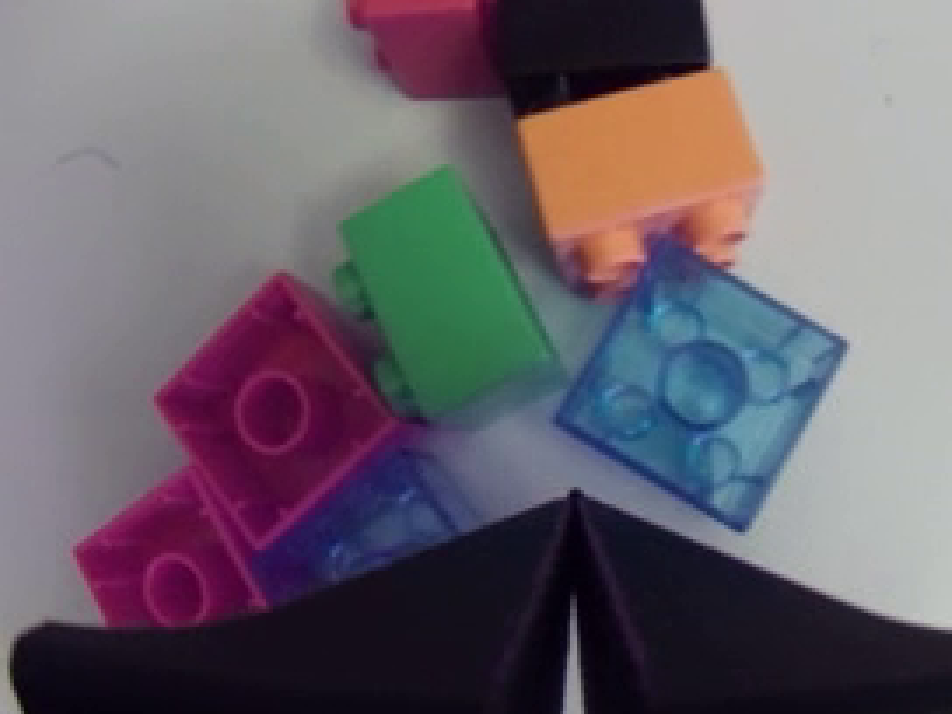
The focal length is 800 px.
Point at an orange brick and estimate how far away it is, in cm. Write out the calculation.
Pixel: (642, 159)
Opposite edges: (541, 211), (758, 157)
Apparent span = √((758 − 541)² + (211 − 157)²) = 224 px
Physical span ≈ 3.2 cm
Distance from the camera = focal length × physical span ÷ apparent span = 800 × 3.2 ÷ 224 = 11.4 cm
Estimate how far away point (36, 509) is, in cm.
13.6
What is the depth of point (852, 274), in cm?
13.5
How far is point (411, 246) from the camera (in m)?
0.111
